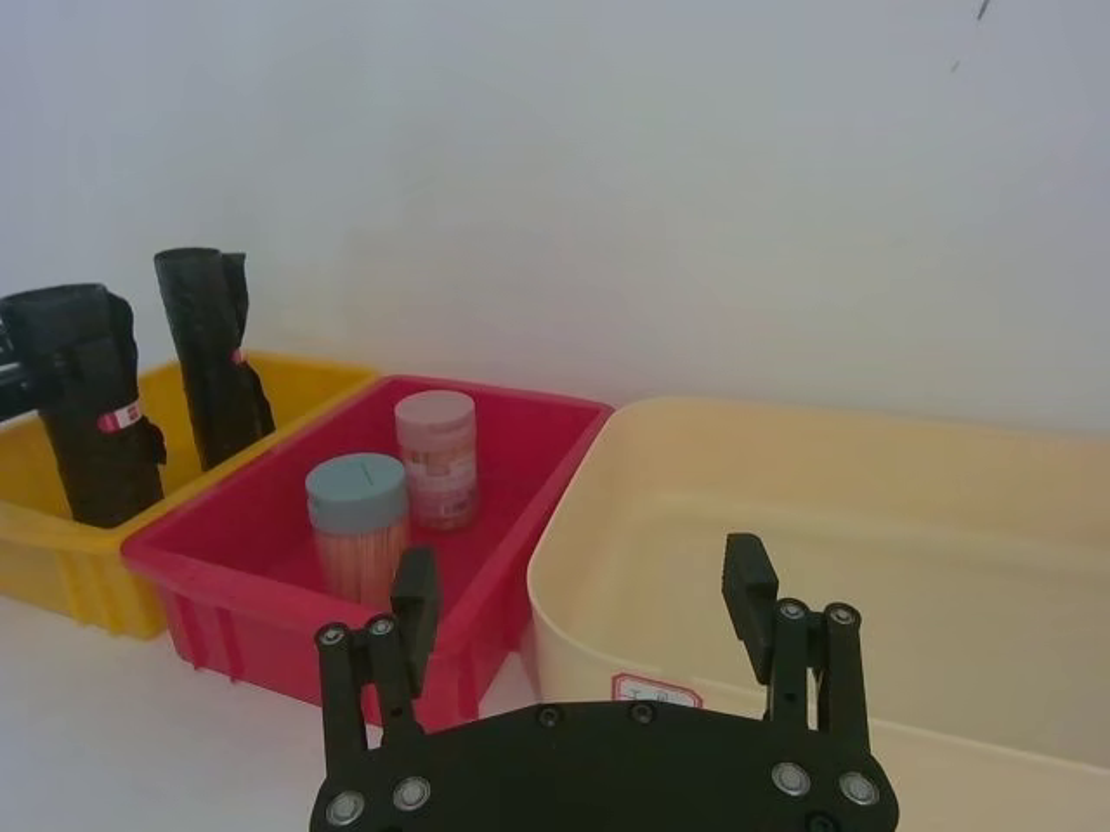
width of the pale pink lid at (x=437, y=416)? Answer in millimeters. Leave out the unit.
46
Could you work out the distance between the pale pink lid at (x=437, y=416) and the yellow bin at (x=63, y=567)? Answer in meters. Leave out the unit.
0.204
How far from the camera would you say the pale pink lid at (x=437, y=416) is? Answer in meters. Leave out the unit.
0.407
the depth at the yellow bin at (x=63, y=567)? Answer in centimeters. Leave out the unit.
33.8
